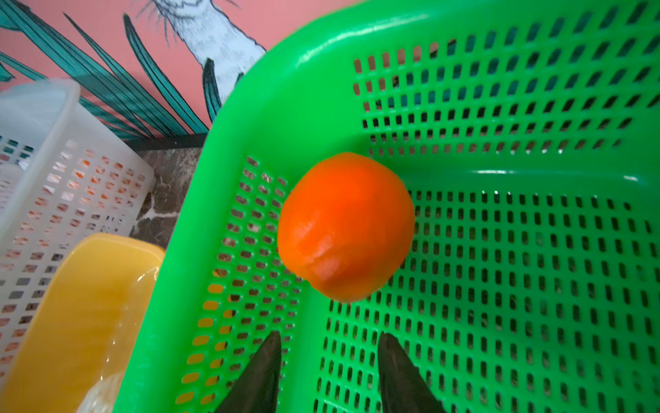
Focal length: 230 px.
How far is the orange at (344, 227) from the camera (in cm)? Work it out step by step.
Real size ~ 6.6 cm
Opposite edges: (307, 280), (388, 169)
Size in the image = sqrt((388 - 307)**2 + (280 - 169)**2) = 137 px
Depth = focal length * real size / size in the image = 230 * 6.6 / 137 = 11.1 cm
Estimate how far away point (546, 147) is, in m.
0.13
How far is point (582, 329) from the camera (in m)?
0.12
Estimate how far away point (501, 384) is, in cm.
12.1
